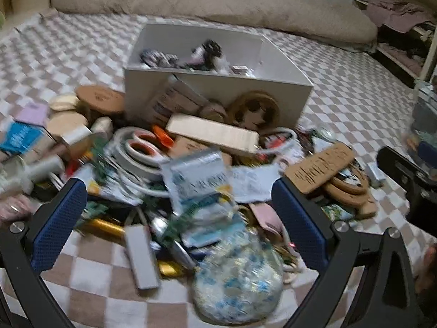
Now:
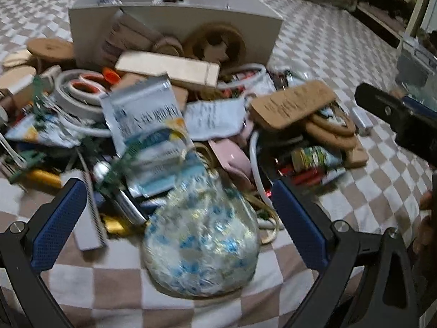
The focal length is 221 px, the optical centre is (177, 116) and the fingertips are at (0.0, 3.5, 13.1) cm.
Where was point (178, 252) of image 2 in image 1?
[222, 290]
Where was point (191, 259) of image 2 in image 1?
[232, 295]
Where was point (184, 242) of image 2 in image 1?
[228, 282]
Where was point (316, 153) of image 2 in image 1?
[332, 210]
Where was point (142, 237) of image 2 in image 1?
[192, 278]
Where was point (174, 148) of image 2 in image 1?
[222, 209]
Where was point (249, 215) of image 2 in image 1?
[277, 262]
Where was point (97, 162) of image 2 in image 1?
[155, 216]
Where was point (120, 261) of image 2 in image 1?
[170, 297]
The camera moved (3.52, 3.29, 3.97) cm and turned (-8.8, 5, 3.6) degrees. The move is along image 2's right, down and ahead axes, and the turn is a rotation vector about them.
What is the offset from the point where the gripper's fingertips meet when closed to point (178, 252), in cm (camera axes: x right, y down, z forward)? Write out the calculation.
Same point in image 1: (222, 290)
Lens distortion: too large to triangulate
Estimated depth ~ 13.7 cm
Right of the camera ~ 0.1 cm
Down from the camera ~ 9.7 cm
Offset = (right, down, depth) - fingertips = (0.1, 9.7, 13.7) - (0.0, 3.5, 13.1) = (0.1, 6.2, 0.6) cm
If I closed now, would that point be between the fingertips? no
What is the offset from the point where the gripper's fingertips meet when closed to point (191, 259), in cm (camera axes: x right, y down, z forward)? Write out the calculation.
Same point in image 1: (232, 295)
Lens distortion: too large to triangulate
Estimated depth ~ 13.2 cm
Right of the camera ~ 1.0 cm
Down from the camera ~ 10.1 cm
Offset = (right, down, depth) - fingertips = (1.0, 10.1, 13.2) - (0.0, 3.5, 13.1) = (1.0, 6.6, 0.1) cm
If I closed now, would that point be between the fingertips? no
